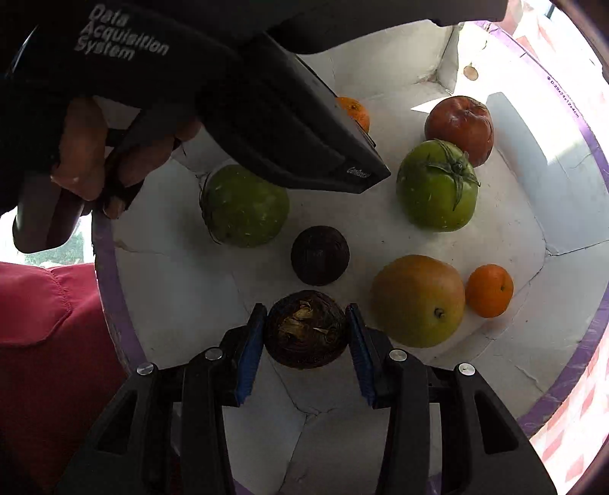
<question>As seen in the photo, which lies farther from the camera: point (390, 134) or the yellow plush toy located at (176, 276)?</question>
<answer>no yellow plush toy in this image</answer>
<question>How far away does point (365, 237) sit from the point where this was shot? Use inches. No need to be exact. Leave out the unit.</question>
<answer>7</answer>
<question>distance camera the dark brown fruit located at (306, 330)
Use inches. No need to be exact. Leave out the unit.</question>
<answer>4</answer>
